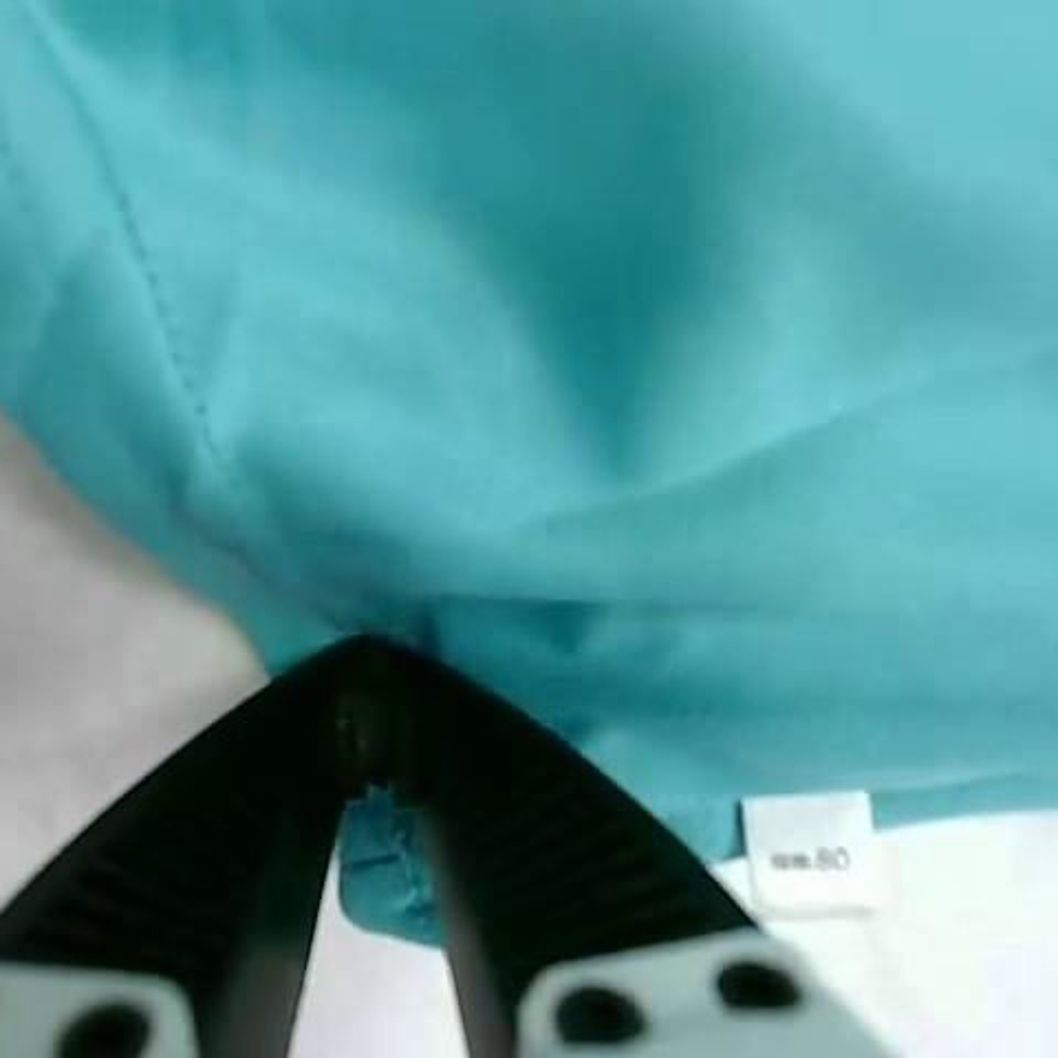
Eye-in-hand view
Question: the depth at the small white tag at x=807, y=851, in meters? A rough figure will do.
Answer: roughly 0.14 meters

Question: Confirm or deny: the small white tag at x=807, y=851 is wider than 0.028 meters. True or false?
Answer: false

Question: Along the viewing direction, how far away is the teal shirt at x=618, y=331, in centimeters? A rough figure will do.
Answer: roughly 12 centimeters

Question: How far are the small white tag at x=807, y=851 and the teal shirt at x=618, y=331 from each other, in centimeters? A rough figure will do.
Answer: roughly 8 centimeters

